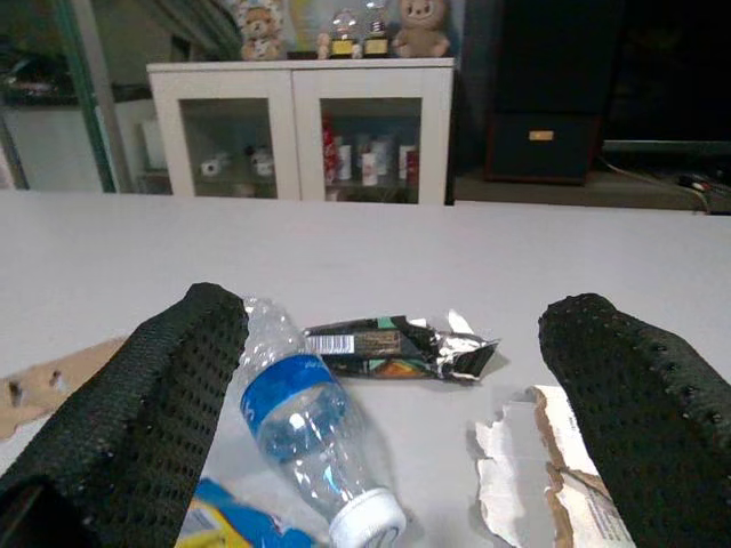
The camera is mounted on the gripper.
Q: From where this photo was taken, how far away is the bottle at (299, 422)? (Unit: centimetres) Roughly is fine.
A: Around 21 cm.
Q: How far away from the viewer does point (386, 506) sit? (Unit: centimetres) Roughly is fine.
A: Around 18 cm.
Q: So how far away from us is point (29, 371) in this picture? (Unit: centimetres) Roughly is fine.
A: Around 30 cm.
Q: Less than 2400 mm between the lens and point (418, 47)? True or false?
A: True.
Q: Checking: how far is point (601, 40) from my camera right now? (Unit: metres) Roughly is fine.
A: Around 0.87 m.
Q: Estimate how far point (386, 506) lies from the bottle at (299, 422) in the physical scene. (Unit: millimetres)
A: Around 52 mm.
